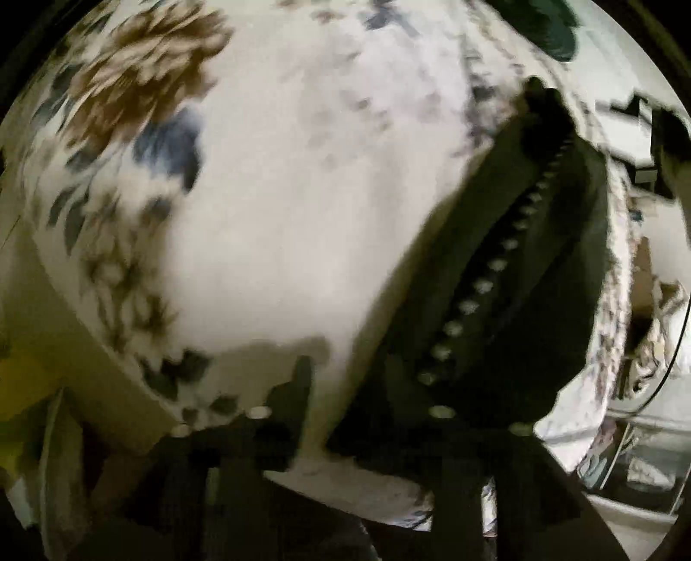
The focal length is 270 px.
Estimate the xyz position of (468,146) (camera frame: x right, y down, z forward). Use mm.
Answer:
(82, -103, 158)

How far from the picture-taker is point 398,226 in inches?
5.71

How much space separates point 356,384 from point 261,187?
11.3cm

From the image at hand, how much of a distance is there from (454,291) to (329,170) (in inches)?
3.71

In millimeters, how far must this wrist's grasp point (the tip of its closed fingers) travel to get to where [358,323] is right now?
20

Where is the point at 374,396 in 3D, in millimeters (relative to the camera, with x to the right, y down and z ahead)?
(11, 58, 137)

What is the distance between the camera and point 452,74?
152 millimetres

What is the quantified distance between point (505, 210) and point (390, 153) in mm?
86

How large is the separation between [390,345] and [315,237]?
0.069 metres

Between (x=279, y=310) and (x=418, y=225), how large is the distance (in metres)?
0.092

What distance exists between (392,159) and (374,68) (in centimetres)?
6.9

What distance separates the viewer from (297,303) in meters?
0.124

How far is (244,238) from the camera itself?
0.114 m

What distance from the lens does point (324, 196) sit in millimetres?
128

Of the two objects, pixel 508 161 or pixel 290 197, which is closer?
pixel 290 197

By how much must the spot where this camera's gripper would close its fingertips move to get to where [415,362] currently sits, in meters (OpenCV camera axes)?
(0.033, 0.003, 0.003)

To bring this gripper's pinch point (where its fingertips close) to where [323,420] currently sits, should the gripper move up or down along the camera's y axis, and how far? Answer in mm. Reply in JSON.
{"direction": "down", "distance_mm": 36}

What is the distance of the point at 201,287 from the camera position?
0.106 meters

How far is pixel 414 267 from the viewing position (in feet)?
0.496

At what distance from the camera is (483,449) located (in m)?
0.062

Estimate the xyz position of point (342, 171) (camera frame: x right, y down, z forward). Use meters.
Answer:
(-0.006, -0.063, 0.130)

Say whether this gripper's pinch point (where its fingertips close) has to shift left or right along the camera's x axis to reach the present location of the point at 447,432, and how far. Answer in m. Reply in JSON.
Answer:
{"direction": "right", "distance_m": 0.029}

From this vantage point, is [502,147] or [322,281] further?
[502,147]

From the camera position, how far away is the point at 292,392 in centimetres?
9.3

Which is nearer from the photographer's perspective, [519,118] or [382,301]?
[382,301]
